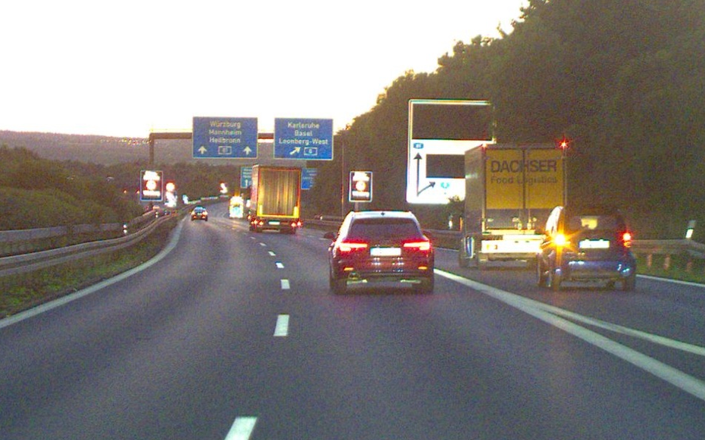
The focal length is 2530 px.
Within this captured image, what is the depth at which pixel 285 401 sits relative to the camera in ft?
65.6

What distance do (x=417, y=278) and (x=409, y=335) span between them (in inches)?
502

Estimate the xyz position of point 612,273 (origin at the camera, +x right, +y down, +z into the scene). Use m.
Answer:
(4.55, 0.93, 44.29)

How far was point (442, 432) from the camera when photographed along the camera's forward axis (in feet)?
56.5

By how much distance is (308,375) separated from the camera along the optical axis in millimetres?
22947

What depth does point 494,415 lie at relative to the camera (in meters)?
18.5

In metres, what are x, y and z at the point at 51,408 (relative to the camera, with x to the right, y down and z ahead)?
(-2.28, 1.42, 19.12)

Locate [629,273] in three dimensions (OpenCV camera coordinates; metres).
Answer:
(4.84, 0.93, 44.29)

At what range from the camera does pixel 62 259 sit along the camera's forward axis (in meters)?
47.1

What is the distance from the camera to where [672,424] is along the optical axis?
17596mm

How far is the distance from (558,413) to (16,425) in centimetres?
399

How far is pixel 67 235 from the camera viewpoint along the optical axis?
2030 inches

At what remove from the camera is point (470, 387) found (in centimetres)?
2125

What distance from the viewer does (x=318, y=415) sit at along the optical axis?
1850 cm
